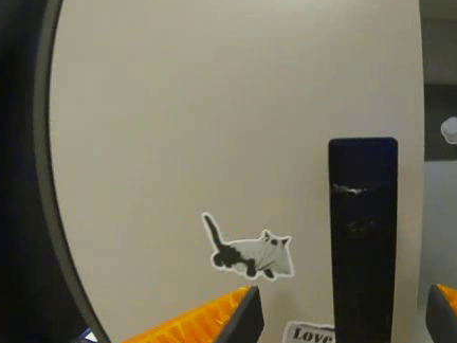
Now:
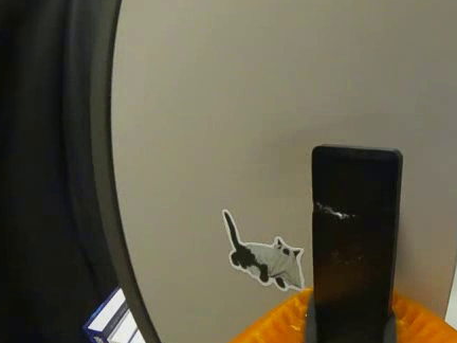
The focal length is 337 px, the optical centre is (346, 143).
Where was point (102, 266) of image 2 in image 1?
hidden
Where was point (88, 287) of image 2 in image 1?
hidden
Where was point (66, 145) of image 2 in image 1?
hidden
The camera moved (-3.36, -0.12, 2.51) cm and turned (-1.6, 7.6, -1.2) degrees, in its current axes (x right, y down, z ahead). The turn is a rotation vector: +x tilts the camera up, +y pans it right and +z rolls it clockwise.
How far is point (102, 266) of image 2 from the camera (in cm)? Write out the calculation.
Same point in image 1: hidden, so can't triangulate
Estimated depth ≈ 57.1 cm
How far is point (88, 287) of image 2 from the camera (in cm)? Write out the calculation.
Same point in image 1: hidden, so can't triangulate
Estimated depth ≈ 55.9 cm
